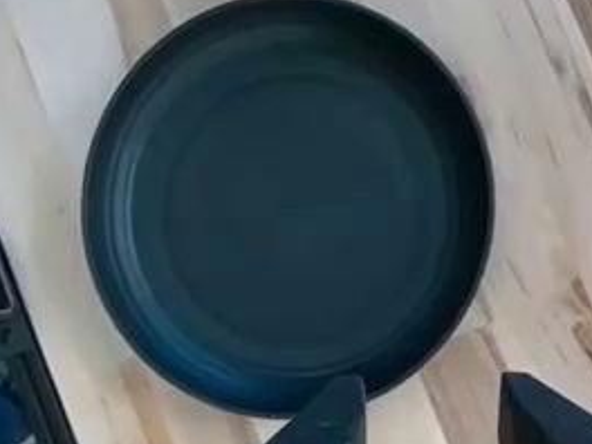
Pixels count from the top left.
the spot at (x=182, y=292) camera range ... 370 millimeters
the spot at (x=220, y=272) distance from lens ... 369 millimeters
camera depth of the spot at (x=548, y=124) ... 340 millimeters
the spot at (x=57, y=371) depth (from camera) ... 397 millimeters
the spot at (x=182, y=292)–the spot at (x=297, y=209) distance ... 71 millimeters
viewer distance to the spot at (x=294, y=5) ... 351 millimeters
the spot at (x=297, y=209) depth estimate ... 363 millimeters
